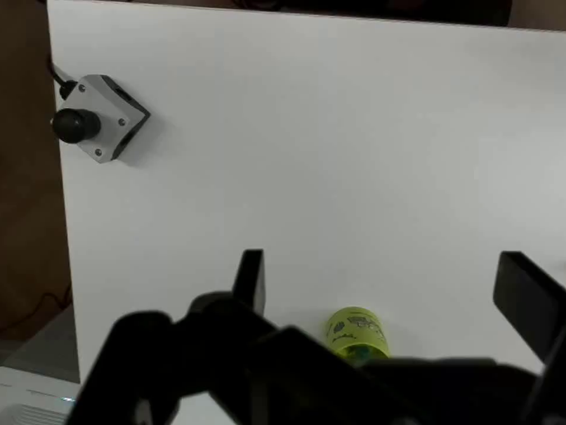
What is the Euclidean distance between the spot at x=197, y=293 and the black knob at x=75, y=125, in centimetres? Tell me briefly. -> Around 27.7 centimeters.
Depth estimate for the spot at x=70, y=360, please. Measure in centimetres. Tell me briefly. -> 103.6 centimeters.
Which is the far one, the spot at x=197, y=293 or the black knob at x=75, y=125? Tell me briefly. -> The spot at x=197, y=293 is the more distant one.
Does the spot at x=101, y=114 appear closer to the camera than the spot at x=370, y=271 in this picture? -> Yes.
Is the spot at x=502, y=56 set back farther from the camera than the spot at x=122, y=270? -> No.
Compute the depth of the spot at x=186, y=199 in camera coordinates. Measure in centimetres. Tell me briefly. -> The depth is 59.2 centimeters.
